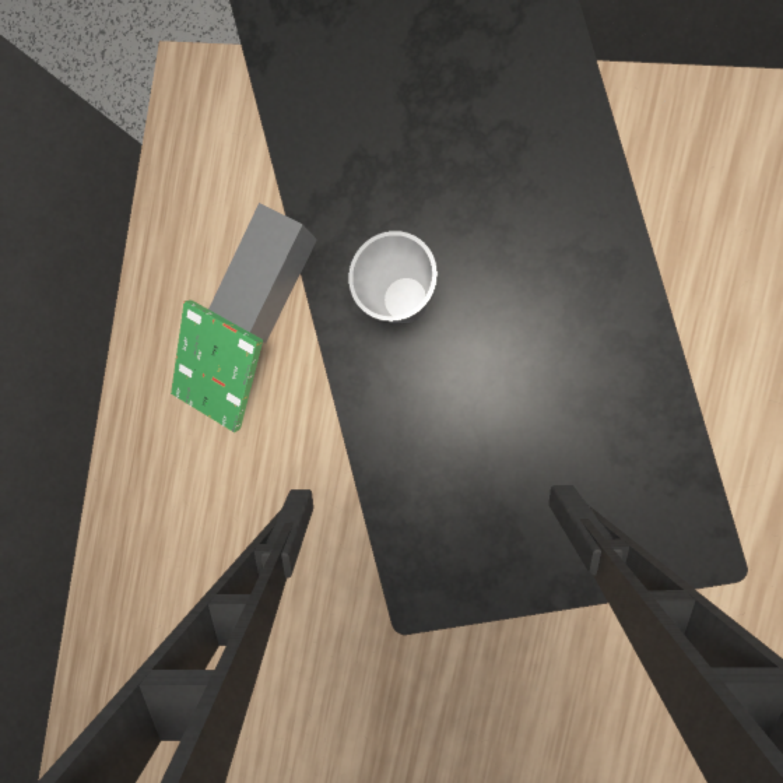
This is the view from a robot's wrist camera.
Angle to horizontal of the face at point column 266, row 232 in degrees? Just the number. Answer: 0
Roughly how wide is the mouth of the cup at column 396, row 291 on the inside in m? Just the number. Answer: 0.06
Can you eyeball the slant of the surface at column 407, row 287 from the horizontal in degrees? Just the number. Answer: 1
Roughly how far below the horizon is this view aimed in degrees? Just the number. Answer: 80
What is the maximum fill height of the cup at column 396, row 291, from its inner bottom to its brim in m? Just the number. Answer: 0.07
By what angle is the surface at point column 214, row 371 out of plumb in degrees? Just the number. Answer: 69
